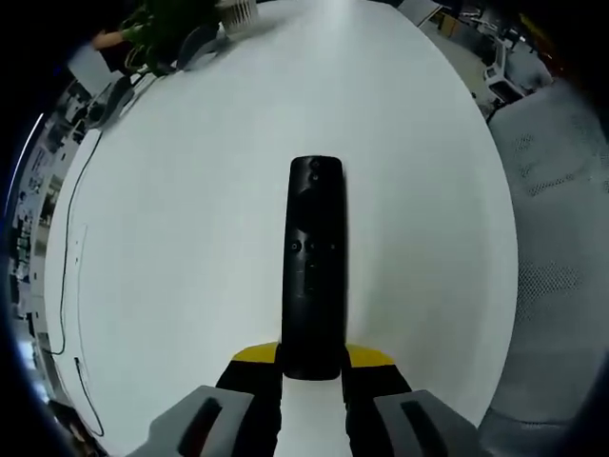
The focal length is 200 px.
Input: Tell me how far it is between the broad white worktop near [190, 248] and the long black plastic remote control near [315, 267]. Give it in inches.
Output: About 4.2 in.
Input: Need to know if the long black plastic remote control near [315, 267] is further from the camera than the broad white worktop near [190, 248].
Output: No.
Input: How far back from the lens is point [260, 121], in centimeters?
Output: It's about 16.4 cm away.
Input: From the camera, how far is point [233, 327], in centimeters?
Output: Looks like 12.8 cm.
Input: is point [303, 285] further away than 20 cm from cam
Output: No.
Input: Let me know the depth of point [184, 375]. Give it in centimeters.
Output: Depth: 12.0 cm.
